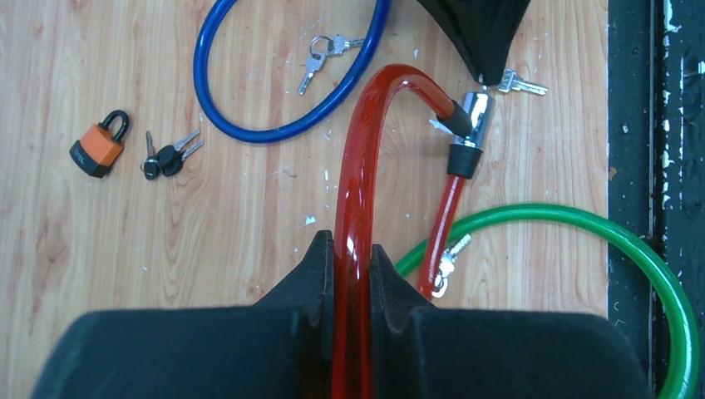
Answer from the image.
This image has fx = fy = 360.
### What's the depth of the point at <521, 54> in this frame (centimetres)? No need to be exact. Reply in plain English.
Relative to the camera, the point at <521, 54> sits at a depth of 27 centimeters.

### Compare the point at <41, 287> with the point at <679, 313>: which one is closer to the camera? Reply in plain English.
For the point at <41, 287> versus the point at <679, 313>, closer to the camera is the point at <679, 313>.

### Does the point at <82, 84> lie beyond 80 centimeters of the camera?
no

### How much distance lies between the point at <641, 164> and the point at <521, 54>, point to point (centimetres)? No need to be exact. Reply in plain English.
Measured point to point, the point at <641, 164> and the point at <521, 54> are 12 centimeters apart.

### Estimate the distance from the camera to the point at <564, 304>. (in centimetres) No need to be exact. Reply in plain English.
Seen from the camera, the point at <564, 304> lies at a depth of 25 centimeters.

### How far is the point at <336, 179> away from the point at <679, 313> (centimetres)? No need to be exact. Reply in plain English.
From the point at <336, 179> to the point at <679, 313> it is 25 centimeters.

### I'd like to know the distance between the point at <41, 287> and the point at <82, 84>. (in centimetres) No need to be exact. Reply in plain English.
Going straight from the point at <41, 287> to the point at <82, 84> covers 24 centimeters.

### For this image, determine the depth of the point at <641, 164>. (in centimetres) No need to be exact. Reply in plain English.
From the viewpoint of this photo, the point at <641, 164> is 25 centimeters away.

